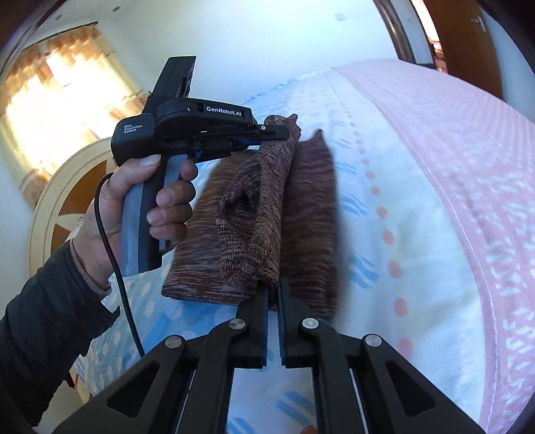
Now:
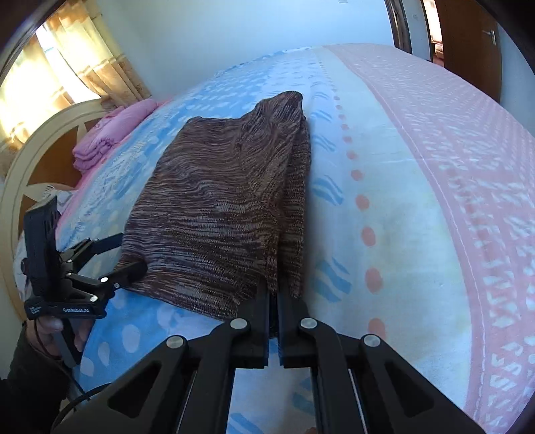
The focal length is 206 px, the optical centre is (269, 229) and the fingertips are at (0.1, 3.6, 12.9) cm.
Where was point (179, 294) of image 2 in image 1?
[227, 293]
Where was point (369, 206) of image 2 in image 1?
[387, 214]
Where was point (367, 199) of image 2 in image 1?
[385, 209]
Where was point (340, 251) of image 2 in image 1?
[367, 251]
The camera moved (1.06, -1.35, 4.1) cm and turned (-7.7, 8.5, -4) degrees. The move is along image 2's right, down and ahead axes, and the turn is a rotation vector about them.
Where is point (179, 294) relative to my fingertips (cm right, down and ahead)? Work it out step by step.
In image 1: (227, 293)
Lens distortion: too large to triangulate
Estimated depth ≈ 14.3 cm
Right of the camera ≈ -7.0 cm
Down from the camera ≈ 5.1 cm
Offset = (right, down, depth) - fingertips = (-7.0, 5.1, 14.3) - (0.1, 3.6, 12.9) = (-7.1, 1.5, 1.4) cm
If I closed now, would that point be between the fingertips? no
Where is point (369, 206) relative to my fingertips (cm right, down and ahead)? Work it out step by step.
In image 1: (387, 214)
Lens distortion: too large to triangulate
Estimated depth ≈ 14.6 cm
Right of the camera ≈ 7.7 cm
Down from the camera ≈ -1.8 cm
Offset = (right, down, depth) - fingertips = (7.7, -1.8, 14.6) - (0.1, 3.6, 12.9) = (7.6, -5.4, 1.7) cm
If I closed now, would that point be between the fingertips? no
